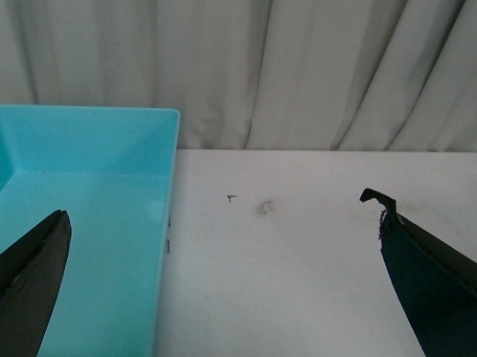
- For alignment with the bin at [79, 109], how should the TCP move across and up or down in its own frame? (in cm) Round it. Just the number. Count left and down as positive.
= [14, 15]
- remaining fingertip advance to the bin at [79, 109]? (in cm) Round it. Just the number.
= 35
